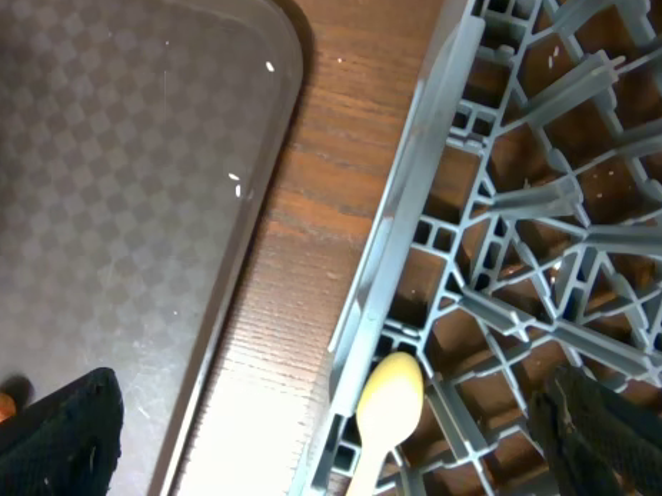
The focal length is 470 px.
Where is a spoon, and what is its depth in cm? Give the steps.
Position in the image: (391, 400)
Edges: (357, 418), (410, 433)
Span in the image = sqrt((410 - 357)**2 + (433 - 418)**2) = 55 px
Physical span ~ 2.9 cm
Depth = focal length * physical span / span in the image = 470 * 2.9 / 55 = 24.8 cm
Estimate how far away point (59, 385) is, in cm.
28.6
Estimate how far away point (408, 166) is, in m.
0.18
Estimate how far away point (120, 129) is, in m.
0.28
